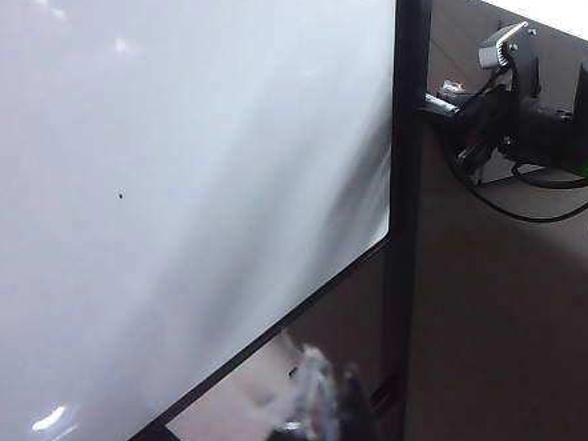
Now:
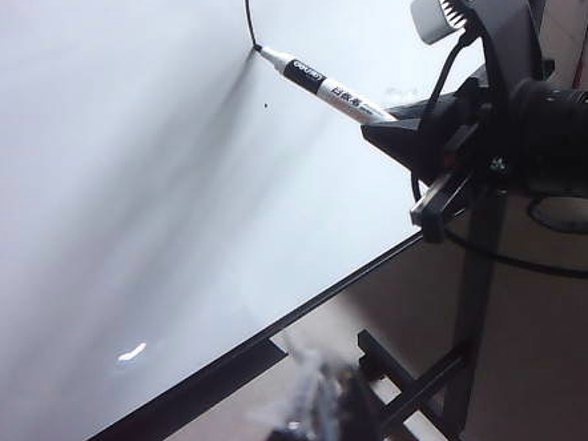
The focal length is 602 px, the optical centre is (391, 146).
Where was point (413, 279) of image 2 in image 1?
[345, 304]
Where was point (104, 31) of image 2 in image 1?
out of view
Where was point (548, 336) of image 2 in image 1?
[482, 349]
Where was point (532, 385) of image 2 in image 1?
[469, 402]
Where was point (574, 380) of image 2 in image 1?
[508, 391]
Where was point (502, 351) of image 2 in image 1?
[437, 369]
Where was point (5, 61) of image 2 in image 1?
out of view
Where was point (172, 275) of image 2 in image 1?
[37, 387]
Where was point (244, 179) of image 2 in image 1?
[109, 275]
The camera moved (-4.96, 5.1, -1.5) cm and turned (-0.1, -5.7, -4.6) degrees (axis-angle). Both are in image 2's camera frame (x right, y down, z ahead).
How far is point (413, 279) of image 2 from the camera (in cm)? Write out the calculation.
In image 1: (345, 304)
Lens distortion: small
Corrected for the turn = (345, 304) rotated by (0.1, 5.7, 4.6) degrees = (393, 301)
Disparity in y = 301 - 279 = 22 px
Pixels from centre = 301 - 146 = 155 px
Depth = (focal length × move down - pixels from centre × move ahead) / disparity = (602 × 5.1 - 155 × (-1.5)) / 22 = (3070.2 - (-232.5)) / 22 = 3302.7 / 22 = 150.1 cm
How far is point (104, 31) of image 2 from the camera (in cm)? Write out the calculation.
In image 1: out of view, so can't triangulate
Estimated depth ≈ 34.3 cm
